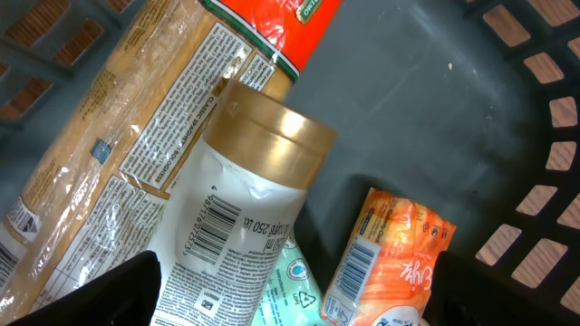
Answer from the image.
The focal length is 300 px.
[request] Estimate the distance from the camera to the barcode seen at 222,214. Use a full sentence.
[reply] The depth of the barcode seen at 222,214 is 108 millimetres.
[request] Estimate the distance from the camera to the packet seen at 377,294. Use a full sentence.
[reply] The depth of the packet seen at 377,294 is 141 millimetres.
[request] What's the grasp width for the barcode seen at 222,214? Use a full sentence.
[reply] The width across the barcode seen at 222,214 works out to 10 millimetres.
